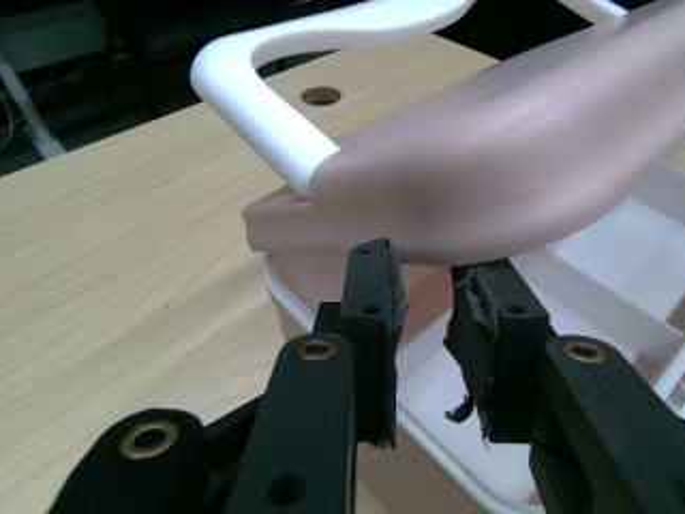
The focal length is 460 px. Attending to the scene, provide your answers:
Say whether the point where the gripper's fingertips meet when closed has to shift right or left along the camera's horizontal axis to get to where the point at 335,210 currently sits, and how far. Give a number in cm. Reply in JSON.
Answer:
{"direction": "left", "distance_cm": 2.2}

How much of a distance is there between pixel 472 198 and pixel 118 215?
1.334 ft

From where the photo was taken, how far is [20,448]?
288mm

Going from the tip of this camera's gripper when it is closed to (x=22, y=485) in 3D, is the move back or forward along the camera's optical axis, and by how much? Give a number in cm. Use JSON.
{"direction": "forward", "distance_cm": 16.2}

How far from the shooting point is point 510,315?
0.239ft

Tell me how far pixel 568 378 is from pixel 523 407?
16 millimetres

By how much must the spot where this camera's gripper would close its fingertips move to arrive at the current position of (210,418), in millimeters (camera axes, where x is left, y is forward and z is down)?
(101, 184, 94)

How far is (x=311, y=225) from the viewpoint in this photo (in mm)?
151

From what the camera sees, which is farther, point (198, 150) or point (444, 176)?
point (198, 150)

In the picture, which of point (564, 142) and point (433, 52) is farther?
point (433, 52)

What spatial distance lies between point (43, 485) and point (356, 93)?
1.581ft

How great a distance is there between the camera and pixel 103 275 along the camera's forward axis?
380 millimetres

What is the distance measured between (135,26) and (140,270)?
108.6 centimetres

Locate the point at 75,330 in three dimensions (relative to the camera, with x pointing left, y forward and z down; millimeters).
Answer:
(188, 344, 52)

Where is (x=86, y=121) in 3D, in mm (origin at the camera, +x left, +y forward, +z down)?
(914, 1736, -489)

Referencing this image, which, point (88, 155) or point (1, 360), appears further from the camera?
point (88, 155)

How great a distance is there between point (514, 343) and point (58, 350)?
34.5 centimetres

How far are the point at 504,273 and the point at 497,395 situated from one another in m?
0.024

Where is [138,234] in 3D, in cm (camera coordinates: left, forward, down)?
(17.3, 41.0, -1.9)

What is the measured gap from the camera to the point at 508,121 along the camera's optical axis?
8.1cm

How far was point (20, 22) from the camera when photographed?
1.398 metres

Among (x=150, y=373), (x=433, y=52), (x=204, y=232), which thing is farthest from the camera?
(x=433, y=52)

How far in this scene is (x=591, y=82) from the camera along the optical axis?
0.086 m

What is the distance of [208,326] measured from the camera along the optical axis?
342mm

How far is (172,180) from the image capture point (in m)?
0.459

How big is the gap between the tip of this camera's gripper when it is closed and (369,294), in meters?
0.032

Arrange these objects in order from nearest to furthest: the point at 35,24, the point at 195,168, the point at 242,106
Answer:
1. the point at 242,106
2. the point at 195,168
3. the point at 35,24
